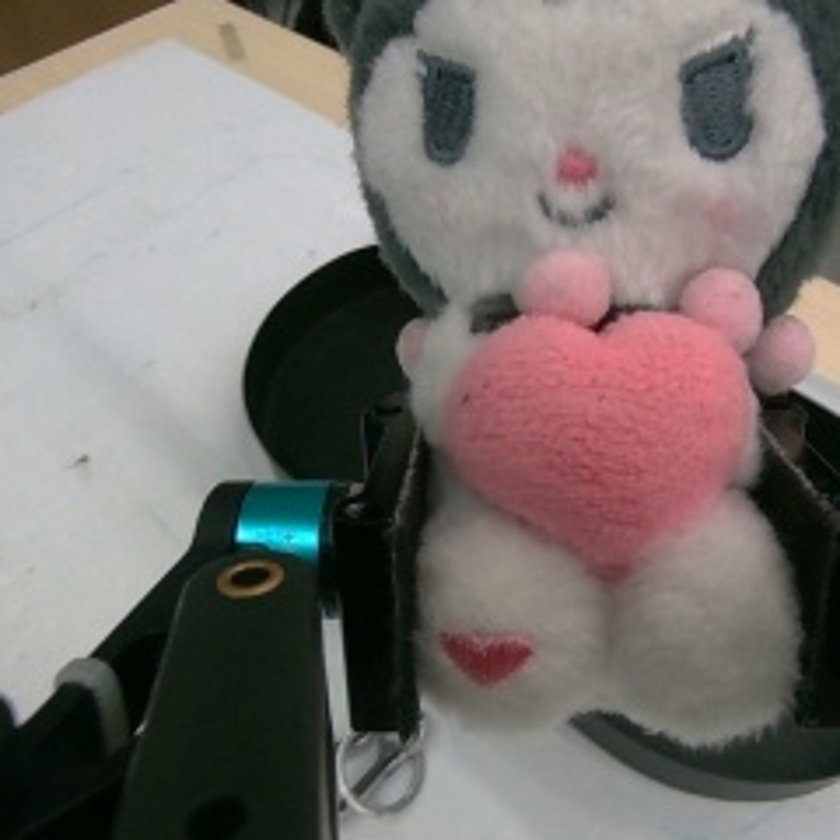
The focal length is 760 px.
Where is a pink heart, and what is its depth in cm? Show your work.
Pixel: (596, 418)
Edges: (492, 340), (716, 495)
Span in pixels = √((716 - 492)² + (495 - 340)²) = 272 px
True span ≈ 2.8 cm
Distance = focal length · true span / span in pixels = 760 · 2.8 / 272 = 7.8 cm
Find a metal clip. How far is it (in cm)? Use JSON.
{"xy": [376, 806], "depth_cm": 24.4}
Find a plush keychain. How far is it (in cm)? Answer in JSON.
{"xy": [607, 141], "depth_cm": 7.7}
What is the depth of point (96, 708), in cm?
6.4
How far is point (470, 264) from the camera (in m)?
0.09
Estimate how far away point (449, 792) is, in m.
0.25
